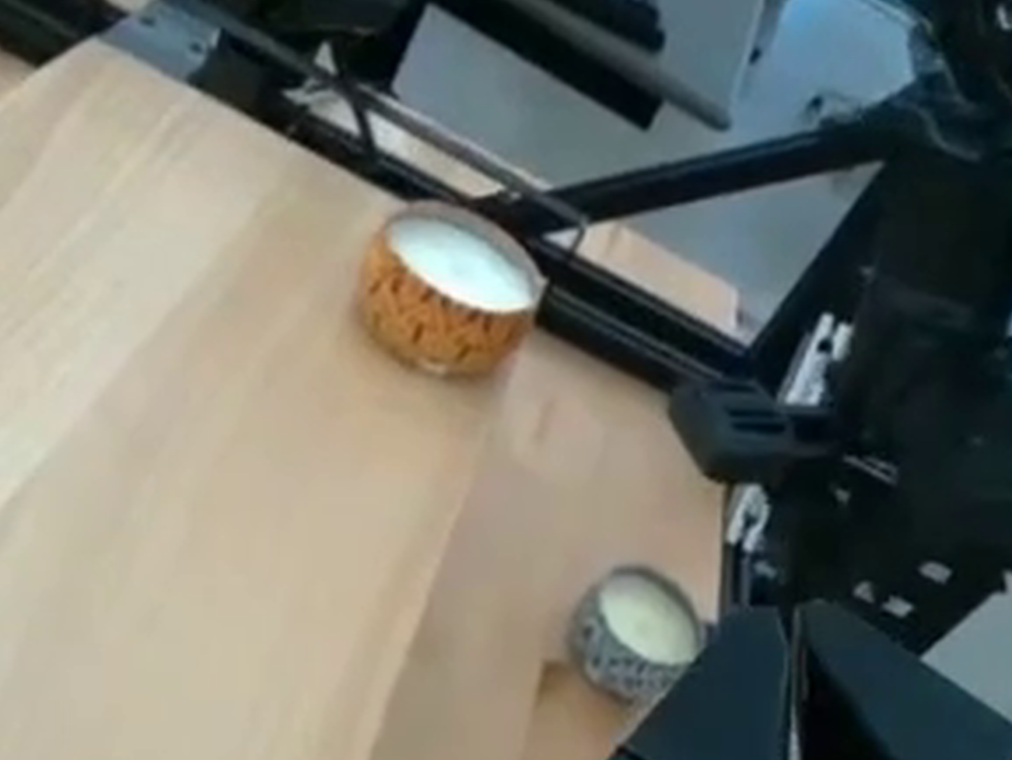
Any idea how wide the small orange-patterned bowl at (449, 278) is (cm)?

about 6.1 centimetres

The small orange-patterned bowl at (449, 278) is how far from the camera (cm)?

about 38.7 centimetres

